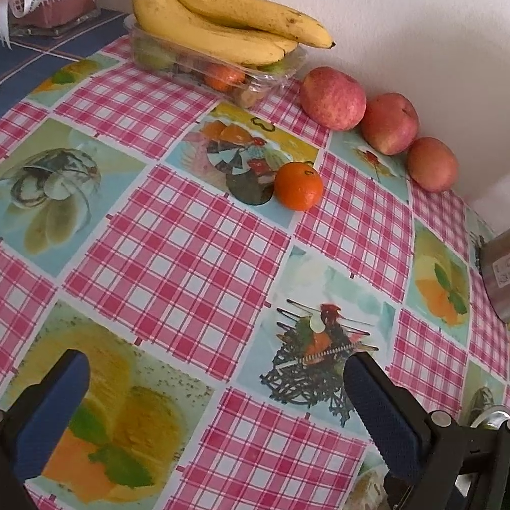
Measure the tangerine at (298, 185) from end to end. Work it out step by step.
Physical span ≈ 3.9 cm
Endpoints: (298, 161), (298, 211)
Span in pixels = 211 − 161 = 50 px
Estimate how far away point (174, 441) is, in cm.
15.7
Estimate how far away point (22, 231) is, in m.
0.182
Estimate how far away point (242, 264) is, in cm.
21.3
